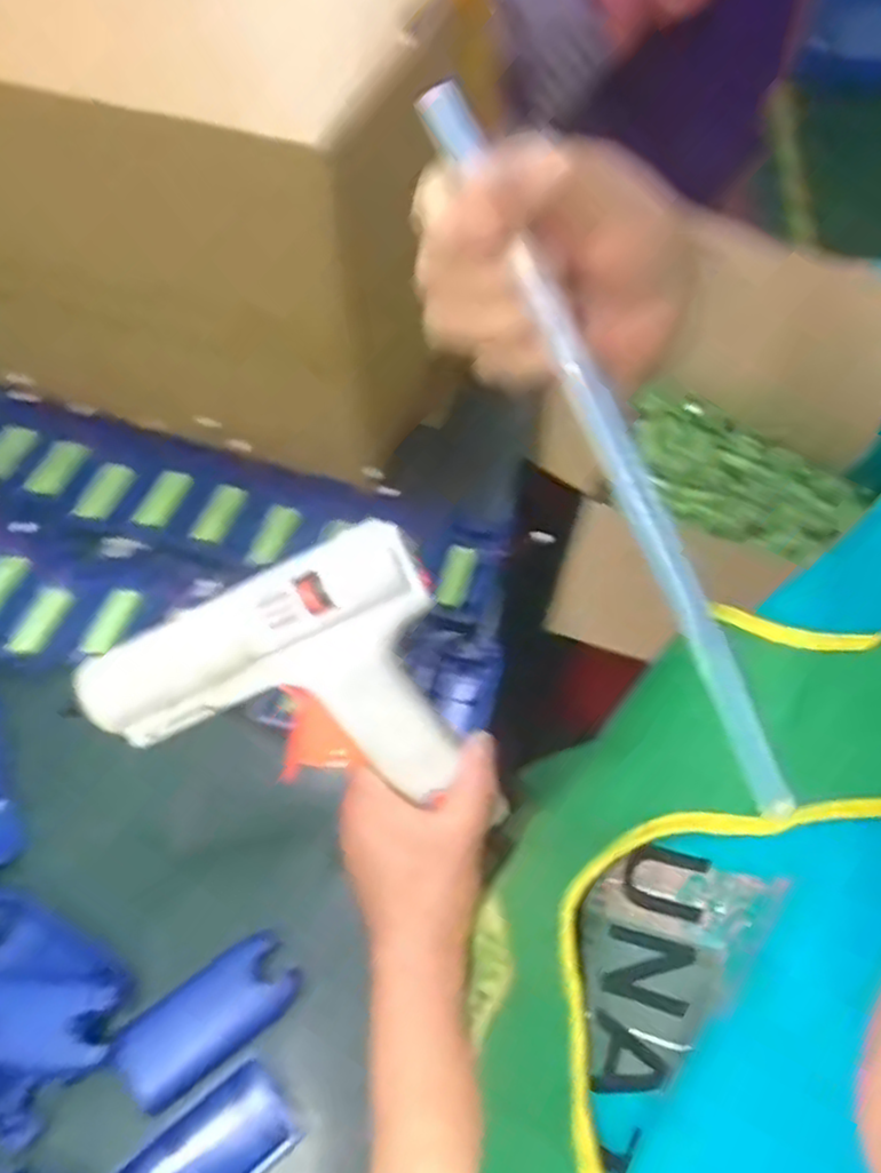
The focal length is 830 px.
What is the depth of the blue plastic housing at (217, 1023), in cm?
43.2
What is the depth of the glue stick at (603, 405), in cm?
27.8
